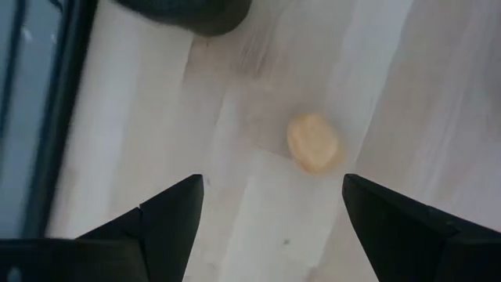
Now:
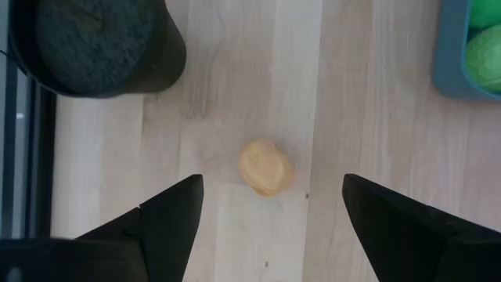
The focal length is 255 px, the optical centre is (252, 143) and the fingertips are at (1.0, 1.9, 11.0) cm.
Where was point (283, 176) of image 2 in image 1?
[334, 155]
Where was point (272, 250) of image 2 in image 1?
[296, 229]
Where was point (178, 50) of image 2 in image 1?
out of view
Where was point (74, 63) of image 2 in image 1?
out of view
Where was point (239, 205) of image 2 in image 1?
[275, 177]
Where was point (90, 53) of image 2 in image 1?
out of view
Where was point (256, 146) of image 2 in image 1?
[311, 120]
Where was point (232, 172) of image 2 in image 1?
[273, 142]
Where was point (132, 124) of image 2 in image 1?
[174, 66]
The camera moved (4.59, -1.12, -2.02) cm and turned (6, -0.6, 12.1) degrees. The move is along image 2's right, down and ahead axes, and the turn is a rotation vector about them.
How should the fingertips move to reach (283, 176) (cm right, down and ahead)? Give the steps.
Match in image 1: (334, 155)
Lens distortion: small
With the camera's turn undone = (334, 155) rotated by (-6, 0.6, -12.1) degrees = (341, 164)
Disparity in x = 341 - 283 = 58 px
Pixels from centre = 341 - 252 = 89 px
Depth = (focal length * move right - pixels from centre * move ahead) / disparity = (255 * 4.59 - 89 * (-2.02)) / 58 = (1170.45 - (-179.78)) / 58 = 1350.23 / 58 = 23.3 cm
Right of the camera = (x - centre x) * depth / focal length = (283 - 252) * 23.3 / 255 = 2.8 cm
Down from the camera = (y - centre y) * depth / focal length = (176 - 143) * 23.3 / 255 = 3.0 cm
Offset = (right, down, depth) - fingertips = (2.8, 3.0, 23.3) - (1.0, 1.9, 11.0) = (1.8, 1.1, 12.3) cm
Between the fingers? no
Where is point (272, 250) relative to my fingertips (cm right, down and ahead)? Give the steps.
Match in image 1: (296, 229)
Lens distortion: small
With the camera's turn undone = (296, 229) rotated by (-6, 0.6, -12.1) degrees = (321, 248)
Disparity in x = 321 - 272 = 49 px
Pixels from centre = 321 - 252 = 69 px
Depth = (focal length * move right - pixels from centre * move ahead) / disparity = (255 * 4.59 - 69 * (-2.02)) / 49 = (1170.45 - (-139.38)) / 49 = 1309.83 / 49 = 26.7 cm
Right of the camera = (x - centre x) * depth / focal length = (272 - 252) * 26.7 / 255 = 2.1 cm
Down from the camera = (y - centre y) * depth / focal length = (250 - 143) * 26.7 / 255 = 11.2 cm
Offset = (right, down, depth) - fingertips = (2.1, 11.2, 26.7) - (1.0, 1.9, 11.0) = (1.1, 9.3, 15.7) cm
Between the fingers? no
